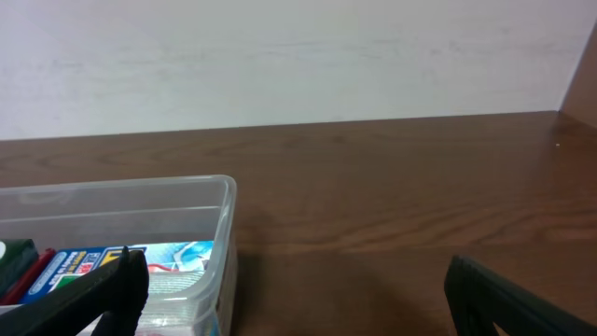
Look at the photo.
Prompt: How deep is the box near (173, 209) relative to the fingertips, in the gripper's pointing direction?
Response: 0.176 m

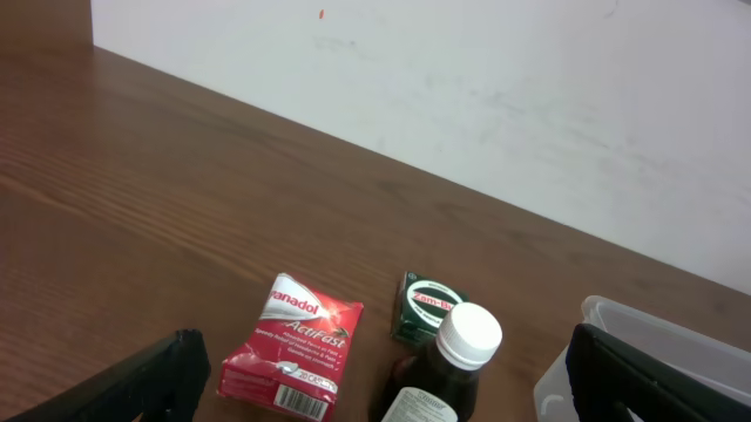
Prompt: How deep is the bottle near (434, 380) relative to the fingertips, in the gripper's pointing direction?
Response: 0.073 m

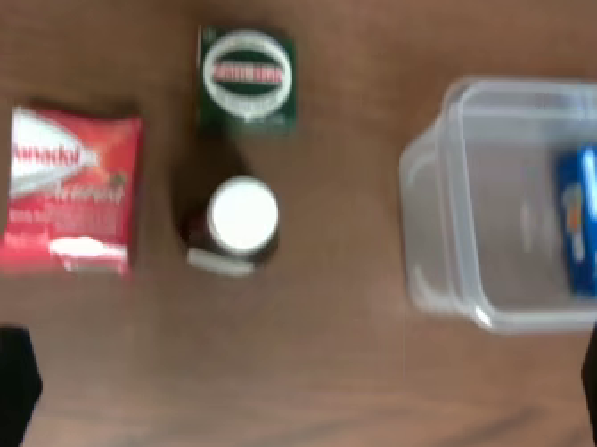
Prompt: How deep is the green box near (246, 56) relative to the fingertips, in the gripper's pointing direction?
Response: 0.288 m

